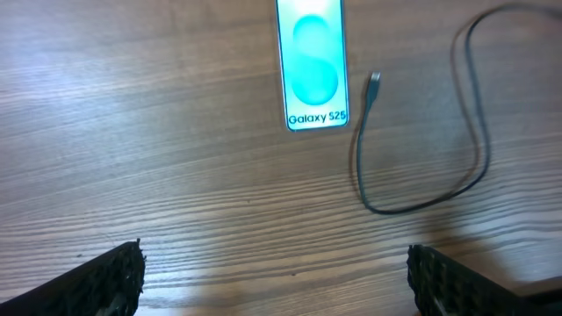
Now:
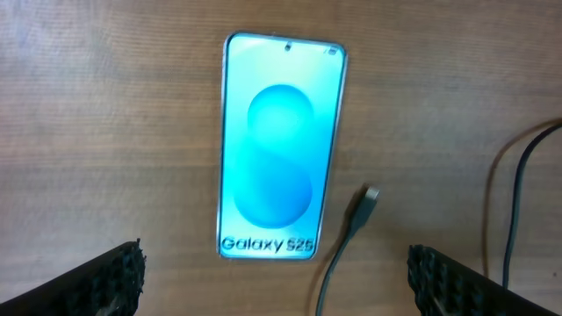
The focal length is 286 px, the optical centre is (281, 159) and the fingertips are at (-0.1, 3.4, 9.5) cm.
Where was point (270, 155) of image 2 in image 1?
[310, 58]
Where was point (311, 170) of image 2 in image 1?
[335, 64]
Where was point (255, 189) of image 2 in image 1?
[304, 80]
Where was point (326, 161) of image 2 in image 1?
[342, 57]
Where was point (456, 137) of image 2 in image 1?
[421, 34]
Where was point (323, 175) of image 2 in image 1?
[342, 66]
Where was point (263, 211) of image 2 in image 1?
[311, 95]
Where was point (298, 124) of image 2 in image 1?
[322, 37]
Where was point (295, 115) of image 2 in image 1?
[319, 32]
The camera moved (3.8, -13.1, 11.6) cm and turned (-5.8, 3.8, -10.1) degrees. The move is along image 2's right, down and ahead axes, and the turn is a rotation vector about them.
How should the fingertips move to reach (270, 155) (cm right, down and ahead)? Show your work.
Same point in image 1: (310, 58)
Lens distortion: small
Without the rotation = (310, 58) rotated by (5.8, -3.8, 10.1) degrees = (312, 30)
Shift in y = 30 - 155 = -125 px
Pixels from centre = 30 - 159 = -129 px
Depth = (focal length * move down - pixels from centre * move ahead) / shift = (286 * (-13.1) - (-129) * 11.6) / (-125) = (-3746.6 - (-1496.4)) / (-125) = -2250.2 / (-125) = 18.0 cm
Right of the camera = (x - centre x) * depth / focal length = (270 - 281) * 18.0 / 286 = -0.7 cm
Down from the camera = (y - centre y) * depth / focal length = (155 - 159) * 18.0 / 286 = -0.3 cm
From the fingertips = (right, down, depth) - fingertips = (-0.7, -0.3, 18.0) - (-0.1, 3.4, 9.5) = (-0.6, -3.7, 8.5) cm
If I closed now, would that point be between the fingertips? no
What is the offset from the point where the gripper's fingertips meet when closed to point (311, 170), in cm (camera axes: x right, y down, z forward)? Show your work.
Same point in image 1: (335, 64)
Lens distortion: small
Without the rotation = (335, 64) rotated by (5.8, -3.8, 10.1) degrees = (336, 42)
Shift in y = 42 - 170 = -128 px
Pixels from centre = 42 - 159 = -117 px
Depth = (focal length * move down - pixels from centre * move ahead) / shift = (286 * (-13.1) - (-117) * 11.6) / (-128) = (-3746.6 - (-1357.2)) / (-128) = -2389.4 / (-128) = 18.7 cm
Right of the camera = (x - centre x) * depth / focal length = (311 - 281) * 18.7 / 286 = 2.0 cm
Down from the camera = (y - centre y) * depth / focal length = (170 - 159) * 18.7 / 286 = 0.7 cm
From the fingertips = (right, down, depth) - fingertips = (2.0, 0.7, 18.7) - (-0.1, 3.4, 9.5) = (2.1, -2.7, 9.2) cm
If I closed now, would that point be between the fingertips? no
